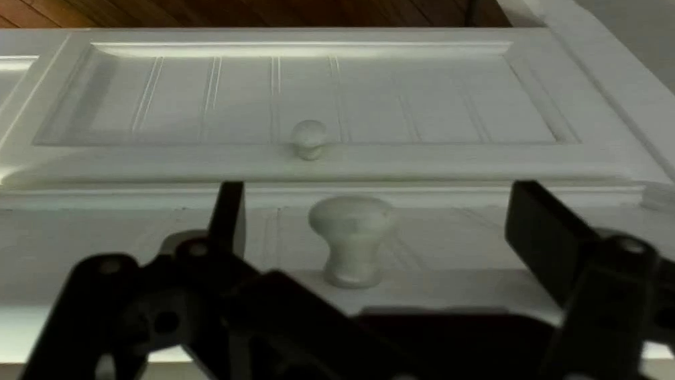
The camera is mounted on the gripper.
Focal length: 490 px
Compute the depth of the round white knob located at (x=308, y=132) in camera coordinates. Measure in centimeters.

Maybe 35.6 cm.

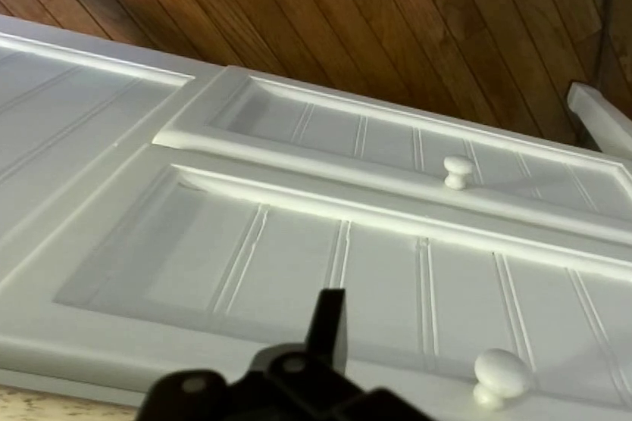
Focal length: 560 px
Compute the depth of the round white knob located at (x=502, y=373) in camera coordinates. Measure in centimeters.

Maybe 24.9 cm.

